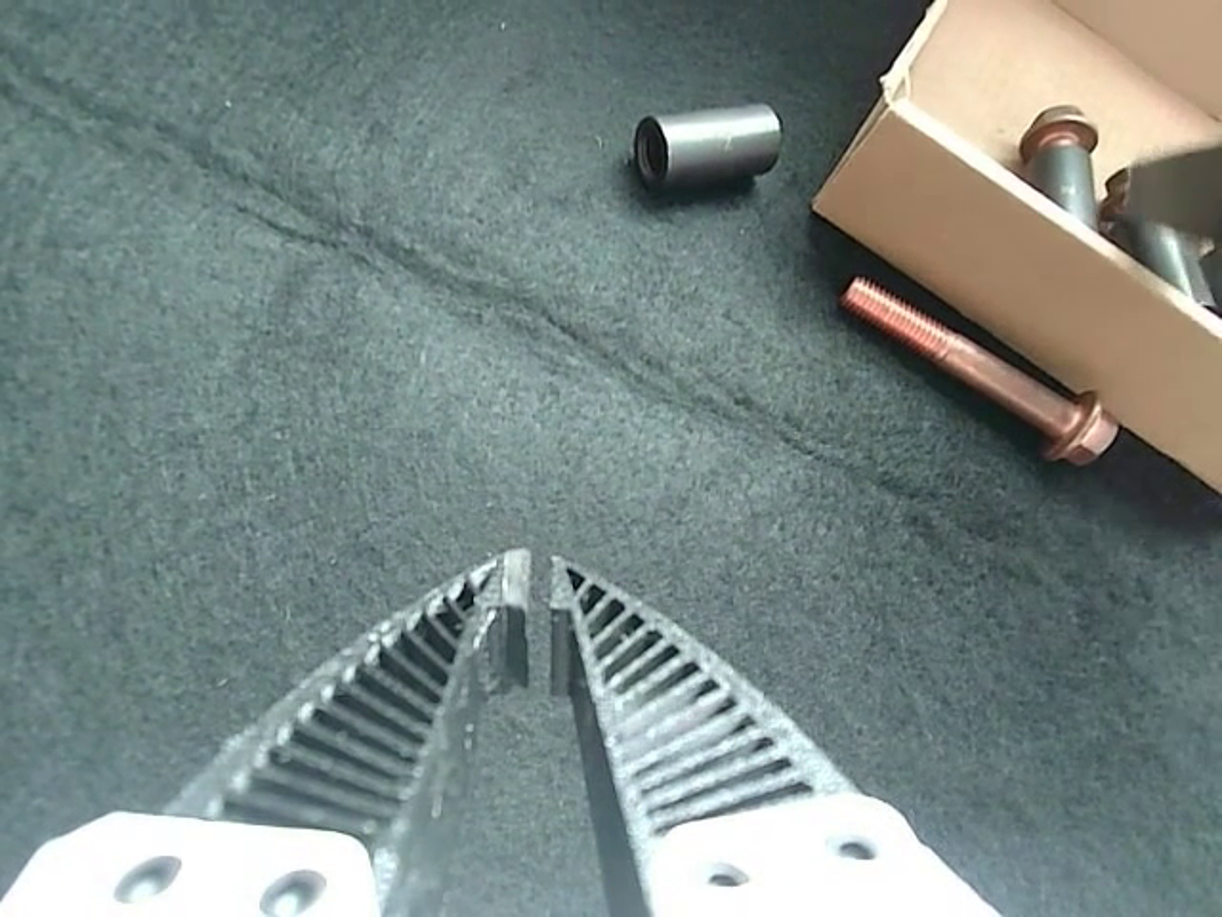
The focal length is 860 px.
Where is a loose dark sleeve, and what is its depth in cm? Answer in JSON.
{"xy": [707, 146], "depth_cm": 21.5}
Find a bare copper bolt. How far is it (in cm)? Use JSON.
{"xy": [974, 369], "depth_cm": 22.3}
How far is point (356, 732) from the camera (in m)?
0.090
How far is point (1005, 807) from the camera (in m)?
0.188
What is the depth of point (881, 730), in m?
0.189
